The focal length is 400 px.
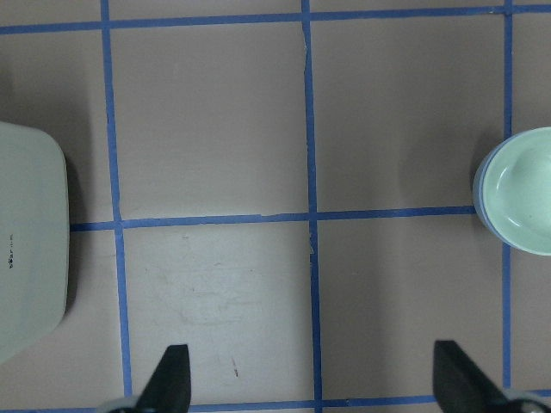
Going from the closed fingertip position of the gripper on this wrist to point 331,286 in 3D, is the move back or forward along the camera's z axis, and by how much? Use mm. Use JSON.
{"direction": "forward", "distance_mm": 342}

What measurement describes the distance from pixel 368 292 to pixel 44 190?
0.39m

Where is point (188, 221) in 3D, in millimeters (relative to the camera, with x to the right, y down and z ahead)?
(-110, 17, 496)

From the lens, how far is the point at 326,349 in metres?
0.51

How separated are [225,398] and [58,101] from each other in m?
0.42

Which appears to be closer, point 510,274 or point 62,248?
point 62,248

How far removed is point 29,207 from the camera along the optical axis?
0.41 m

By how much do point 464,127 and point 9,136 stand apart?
1.647ft

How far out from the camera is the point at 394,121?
0.49 meters

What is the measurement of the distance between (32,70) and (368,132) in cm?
41.7

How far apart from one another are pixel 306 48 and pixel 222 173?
0.598 ft

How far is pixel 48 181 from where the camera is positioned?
44.2 cm

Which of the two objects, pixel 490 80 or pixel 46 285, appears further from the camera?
pixel 490 80

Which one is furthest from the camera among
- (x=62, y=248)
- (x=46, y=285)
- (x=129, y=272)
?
(x=129, y=272)

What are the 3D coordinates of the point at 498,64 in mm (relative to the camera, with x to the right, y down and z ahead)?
(269, -176, 485)

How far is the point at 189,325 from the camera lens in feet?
1.66

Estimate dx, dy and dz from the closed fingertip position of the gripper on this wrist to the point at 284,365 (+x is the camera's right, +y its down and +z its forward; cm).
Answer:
(-0.4, 14.3, 34.8)

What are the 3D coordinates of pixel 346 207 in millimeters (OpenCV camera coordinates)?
(85, 0, 496)

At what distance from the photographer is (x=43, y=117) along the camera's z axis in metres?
0.49

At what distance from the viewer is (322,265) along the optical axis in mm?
500

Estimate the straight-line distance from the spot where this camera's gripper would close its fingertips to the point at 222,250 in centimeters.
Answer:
34.9

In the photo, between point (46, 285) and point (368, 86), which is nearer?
point (46, 285)

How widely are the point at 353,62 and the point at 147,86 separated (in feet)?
0.83

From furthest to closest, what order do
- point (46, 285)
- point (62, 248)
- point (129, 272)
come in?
point (129, 272) → point (62, 248) → point (46, 285)

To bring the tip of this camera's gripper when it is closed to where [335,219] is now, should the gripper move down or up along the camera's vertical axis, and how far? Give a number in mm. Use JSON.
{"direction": "up", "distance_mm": 43}

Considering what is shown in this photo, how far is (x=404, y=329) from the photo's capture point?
0.51 meters

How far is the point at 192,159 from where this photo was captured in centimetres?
49.2
